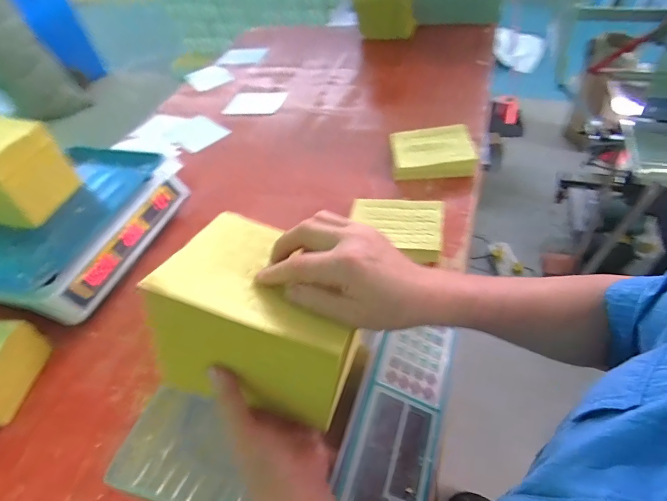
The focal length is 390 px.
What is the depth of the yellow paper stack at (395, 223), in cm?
68.1
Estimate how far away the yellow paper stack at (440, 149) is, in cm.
81.7
